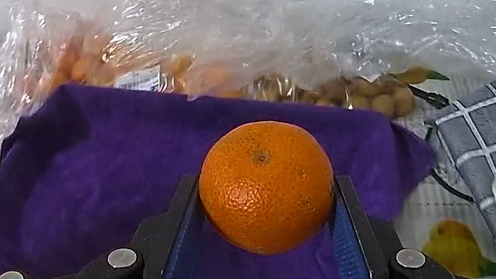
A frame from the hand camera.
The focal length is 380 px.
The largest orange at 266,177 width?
3.7 centimetres

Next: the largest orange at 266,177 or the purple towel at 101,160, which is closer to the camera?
The largest orange

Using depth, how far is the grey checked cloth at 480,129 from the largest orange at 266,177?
25.4 centimetres

